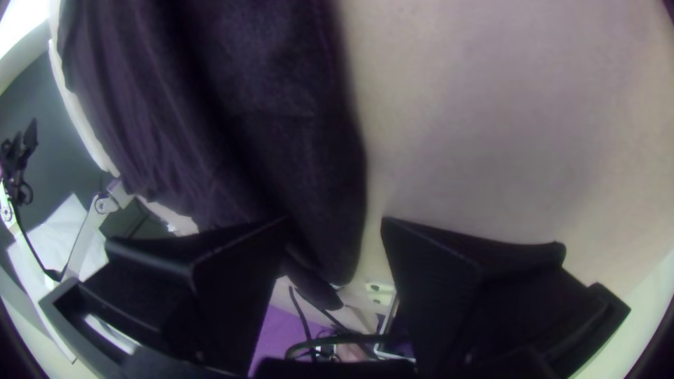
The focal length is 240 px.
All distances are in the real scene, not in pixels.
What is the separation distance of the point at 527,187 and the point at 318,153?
0.267 feet

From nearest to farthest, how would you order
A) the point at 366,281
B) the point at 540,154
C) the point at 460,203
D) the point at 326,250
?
the point at 540,154
the point at 460,203
the point at 326,250
the point at 366,281

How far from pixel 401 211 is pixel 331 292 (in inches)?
5.12

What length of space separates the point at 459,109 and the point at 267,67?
0.060 metres

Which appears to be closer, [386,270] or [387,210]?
[387,210]

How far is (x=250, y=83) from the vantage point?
0.261ft

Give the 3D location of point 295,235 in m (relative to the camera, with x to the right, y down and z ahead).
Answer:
(-0.025, 0.044, 0.138)

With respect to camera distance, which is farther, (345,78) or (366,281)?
(366,281)

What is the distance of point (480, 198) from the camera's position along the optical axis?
8.3 cm

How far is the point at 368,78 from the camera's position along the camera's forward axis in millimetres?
71

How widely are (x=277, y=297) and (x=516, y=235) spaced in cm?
48.4

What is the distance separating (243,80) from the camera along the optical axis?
0.081 m

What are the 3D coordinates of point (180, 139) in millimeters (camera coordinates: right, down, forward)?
(-98, -13, 126)

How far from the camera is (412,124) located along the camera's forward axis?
0.247ft

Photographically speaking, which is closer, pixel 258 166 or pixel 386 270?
pixel 258 166

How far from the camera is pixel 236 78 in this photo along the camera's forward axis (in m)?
0.082

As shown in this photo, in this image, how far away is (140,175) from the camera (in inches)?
9.73

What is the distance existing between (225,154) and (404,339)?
6.36 inches

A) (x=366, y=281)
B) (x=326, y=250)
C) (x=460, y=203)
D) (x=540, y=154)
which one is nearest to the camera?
(x=540, y=154)

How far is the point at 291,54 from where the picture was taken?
0.222 feet

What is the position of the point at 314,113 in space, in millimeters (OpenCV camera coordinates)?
(-7, -15, 77)

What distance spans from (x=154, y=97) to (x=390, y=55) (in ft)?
0.413

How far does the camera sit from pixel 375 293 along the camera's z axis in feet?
0.618
